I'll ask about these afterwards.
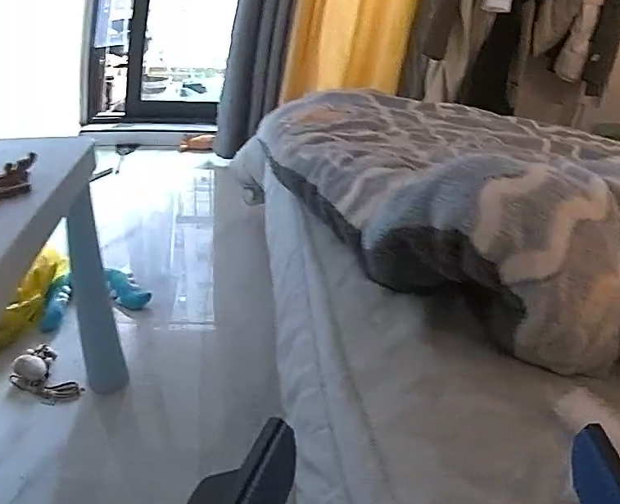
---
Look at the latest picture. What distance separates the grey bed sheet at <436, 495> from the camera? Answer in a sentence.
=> The z-distance from the camera to the grey bed sheet at <436, 495> is 0.26 m.
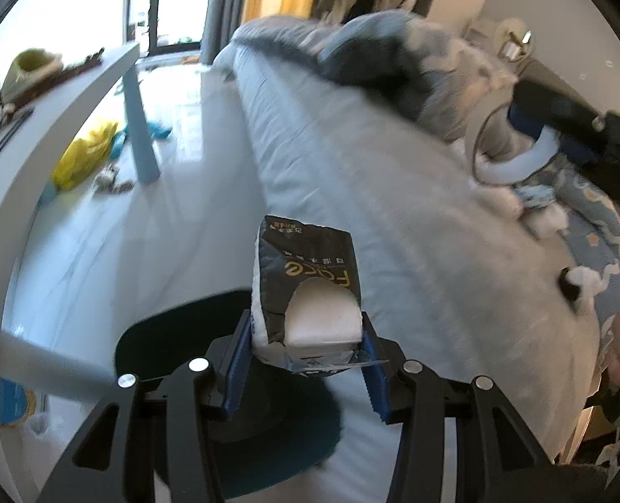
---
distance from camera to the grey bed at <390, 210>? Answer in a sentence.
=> The distance from the camera to the grey bed at <390, 210> is 0.20 m.
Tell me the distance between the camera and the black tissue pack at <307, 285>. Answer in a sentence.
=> The estimated depth of the black tissue pack at <307, 285> from the camera is 0.11 m.
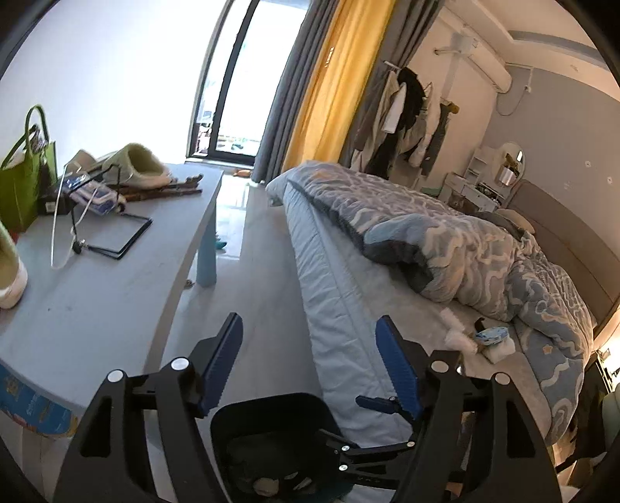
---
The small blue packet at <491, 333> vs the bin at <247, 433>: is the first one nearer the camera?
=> Yes
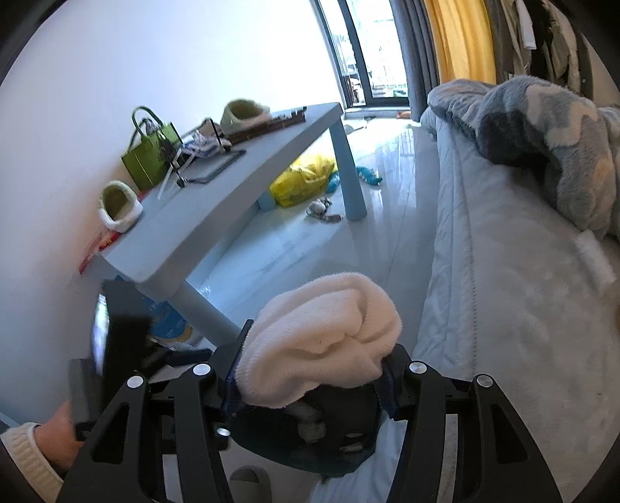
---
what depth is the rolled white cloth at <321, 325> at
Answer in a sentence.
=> The rolled white cloth at <321, 325> lies at roughly 0.07 m from the camera.
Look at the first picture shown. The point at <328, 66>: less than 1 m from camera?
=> No
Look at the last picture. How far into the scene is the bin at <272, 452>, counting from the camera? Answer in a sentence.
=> The camera sees the bin at <272, 452> at a depth of 0.26 m.
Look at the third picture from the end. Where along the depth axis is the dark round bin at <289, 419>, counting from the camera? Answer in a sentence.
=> The depth of the dark round bin at <289, 419> is 0.38 m.
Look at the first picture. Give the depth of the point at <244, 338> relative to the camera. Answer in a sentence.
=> From the lens, the point at <244, 338> is about 1.05 m away.
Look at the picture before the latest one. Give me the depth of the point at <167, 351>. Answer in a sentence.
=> The point at <167, 351> is at a depth of 0.61 m.
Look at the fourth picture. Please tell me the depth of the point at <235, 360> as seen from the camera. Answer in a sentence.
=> The distance between the camera and the point at <235, 360> comes out to 0.08 m.
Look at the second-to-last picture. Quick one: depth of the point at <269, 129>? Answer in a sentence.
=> In camera coordinates, the point at <269, 129> has a depth of 1.62 m.
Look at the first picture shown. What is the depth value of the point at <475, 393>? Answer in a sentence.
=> The distance between the camera and the point at <475, 393> comes out to 0.33 m.
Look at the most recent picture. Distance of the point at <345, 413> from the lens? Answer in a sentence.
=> In camera coordinates, the point at <345, 413> has a depth of 0.46 m.
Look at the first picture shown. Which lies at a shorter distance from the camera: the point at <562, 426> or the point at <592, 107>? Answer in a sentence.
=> Between the point at <562, 426> and the point at <592, 107>, the one that comes first in depth is the point at <562, 426>.
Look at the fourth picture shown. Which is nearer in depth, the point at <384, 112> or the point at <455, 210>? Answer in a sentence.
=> Of the two, the point at <384, 112> and the point at <455, 210>, the one nearest the camera is the point at <455, 210>.
